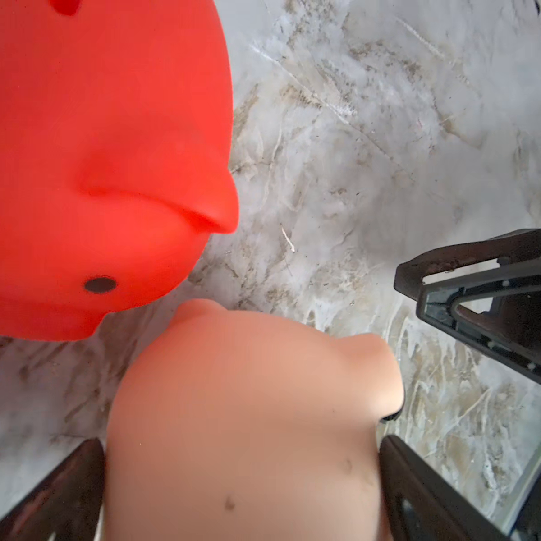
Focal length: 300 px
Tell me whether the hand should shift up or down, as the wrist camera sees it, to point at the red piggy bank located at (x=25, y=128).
up
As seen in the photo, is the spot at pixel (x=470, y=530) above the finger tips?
no
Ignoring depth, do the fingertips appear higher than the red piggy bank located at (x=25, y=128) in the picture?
no
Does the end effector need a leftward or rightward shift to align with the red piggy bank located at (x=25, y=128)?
left
